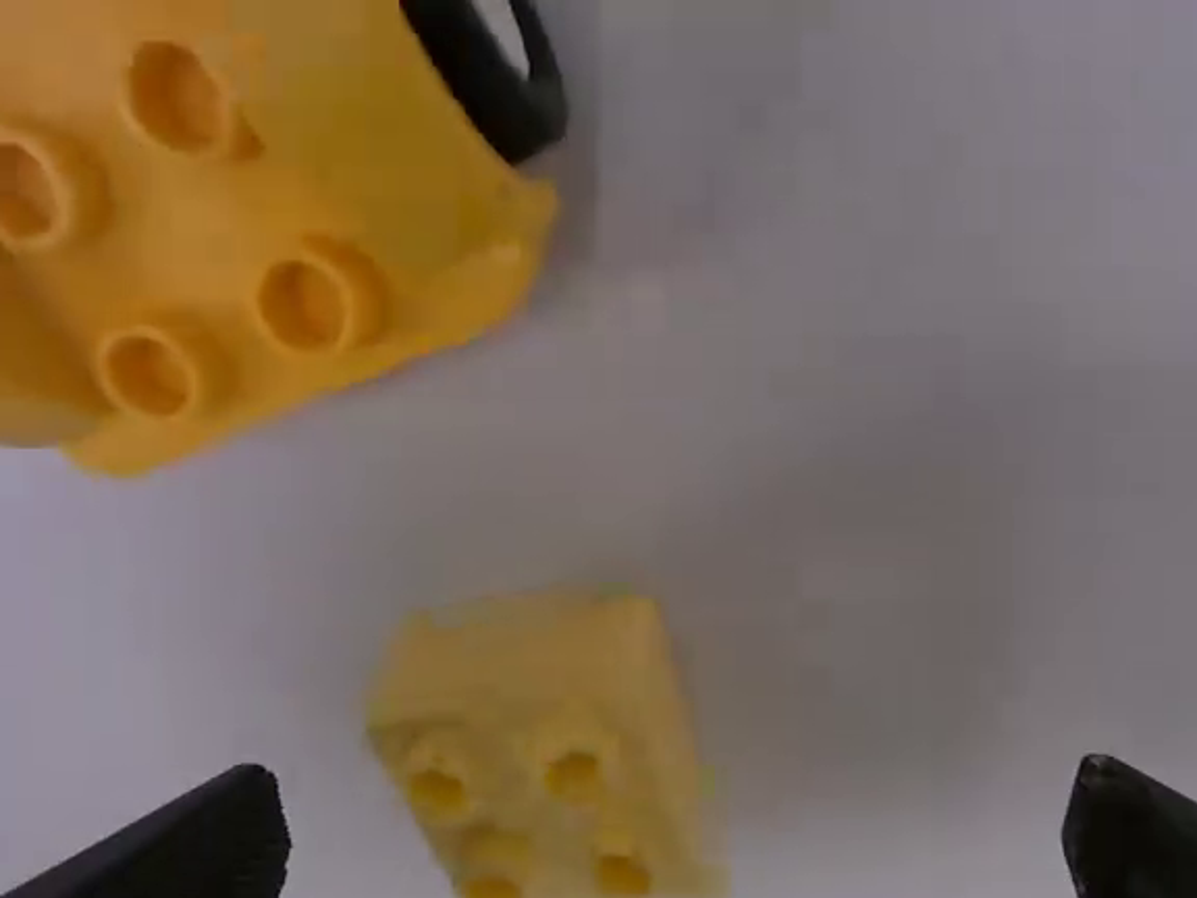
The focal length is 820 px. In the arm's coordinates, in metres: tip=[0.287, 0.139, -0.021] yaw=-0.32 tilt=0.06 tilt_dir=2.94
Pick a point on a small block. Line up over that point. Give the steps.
Small block: at (545, 759)
Going straight down, the gripper lands at: (673, 804)
Offset right in the picture: about -0.014 m
Offset up in the picture: about 0.008 m
Picture right, in the arm's axes = (cos(yaw), sin(yaw)) = (cos(-0.32), sin(-0.32)) = (0.949, -0.315)
Picture up, in the arm's axes = (-sin(yaw), cos(yaw)) = (0.315, 0.949)
Move = offset right * picture right + offset up * picture up = -0.014 * (0.949, -0.315) + 0.008 * (0.315, 0.949) = (-0.011, 0.012) m
Goal = tip + move = (0.287, 0.139) + (-0.011, 0.012) = (0.276, 0.151) m
Distance to move = sqrt((-0.011)^2 + 0.012^2) = 0.016 m
Lined up already (within 0.02 m)? 0.016 < 0.02, so yes
